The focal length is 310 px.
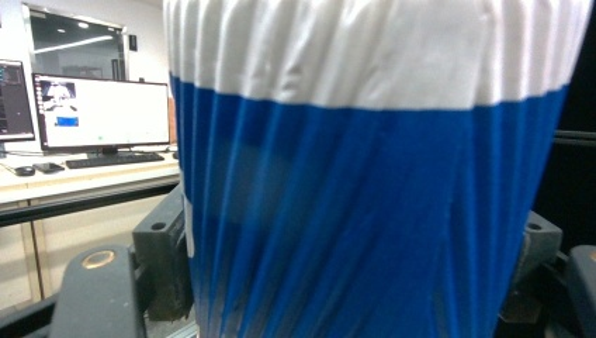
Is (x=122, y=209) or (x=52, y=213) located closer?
(x=52, y=213)

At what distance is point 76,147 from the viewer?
151.8 cm

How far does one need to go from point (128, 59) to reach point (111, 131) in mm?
2479

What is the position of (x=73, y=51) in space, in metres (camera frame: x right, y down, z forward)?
(-2.367, -1.238, 3.183)

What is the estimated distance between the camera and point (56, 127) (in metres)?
1.445

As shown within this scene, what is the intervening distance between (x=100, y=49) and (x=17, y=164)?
260.0cm

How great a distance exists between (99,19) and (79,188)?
307.5 centimetres

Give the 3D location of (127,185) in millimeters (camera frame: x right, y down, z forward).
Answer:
(-677, 63, 1198)

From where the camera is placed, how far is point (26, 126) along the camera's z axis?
140.4cm

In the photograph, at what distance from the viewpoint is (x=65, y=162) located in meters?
1.451

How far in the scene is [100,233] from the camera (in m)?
1.431

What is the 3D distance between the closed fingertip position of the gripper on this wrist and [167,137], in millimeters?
1893

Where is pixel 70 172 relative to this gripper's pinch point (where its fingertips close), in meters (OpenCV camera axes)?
(-1.010, 0.007, 1.216)

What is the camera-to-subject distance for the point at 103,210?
1428 mm

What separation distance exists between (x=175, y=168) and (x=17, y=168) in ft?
2.011

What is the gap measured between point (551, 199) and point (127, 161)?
1.814 metres

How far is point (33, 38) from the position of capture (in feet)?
9.697

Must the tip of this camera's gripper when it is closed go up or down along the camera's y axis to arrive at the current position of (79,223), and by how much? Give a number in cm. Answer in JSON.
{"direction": "down", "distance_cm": 23.4}

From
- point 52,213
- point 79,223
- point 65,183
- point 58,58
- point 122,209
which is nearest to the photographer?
point 52,213

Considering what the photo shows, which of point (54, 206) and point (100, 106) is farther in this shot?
point (100, 106)

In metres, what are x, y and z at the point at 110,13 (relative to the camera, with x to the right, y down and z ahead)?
(-2.123, -1.753, 3.409)

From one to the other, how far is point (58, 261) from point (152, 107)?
0.878 metres

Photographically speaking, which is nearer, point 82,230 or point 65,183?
point 65,183

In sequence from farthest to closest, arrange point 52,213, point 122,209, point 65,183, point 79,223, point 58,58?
point 58,58, point 122,209, point 79,223, point 65,183, point 52,213

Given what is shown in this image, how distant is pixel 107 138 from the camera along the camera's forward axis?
160.4 cm

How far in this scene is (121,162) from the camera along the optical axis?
1.552m
